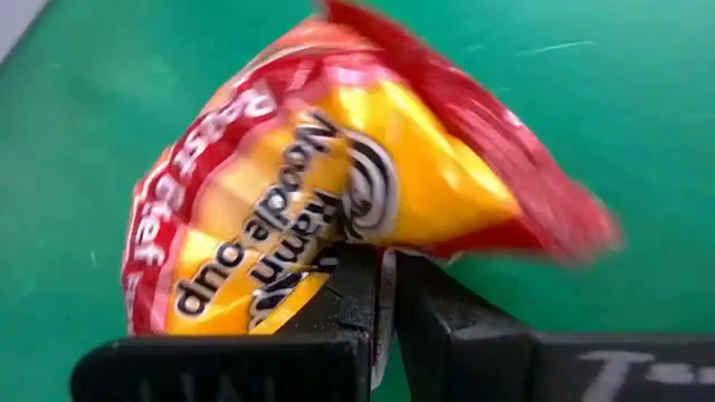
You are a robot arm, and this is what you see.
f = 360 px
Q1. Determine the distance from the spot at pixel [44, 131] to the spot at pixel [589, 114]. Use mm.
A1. 310 mm

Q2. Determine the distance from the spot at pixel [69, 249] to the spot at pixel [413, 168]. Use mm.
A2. 206 mm

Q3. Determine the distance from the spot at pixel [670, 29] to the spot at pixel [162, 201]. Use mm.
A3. 149 mm

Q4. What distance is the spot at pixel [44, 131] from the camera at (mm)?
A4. Maybe 245 mm.

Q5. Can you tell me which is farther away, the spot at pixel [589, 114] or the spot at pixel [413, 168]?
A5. The spot at pixel [589, 114], I'd say.

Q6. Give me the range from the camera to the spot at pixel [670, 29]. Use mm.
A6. About 103 mm.

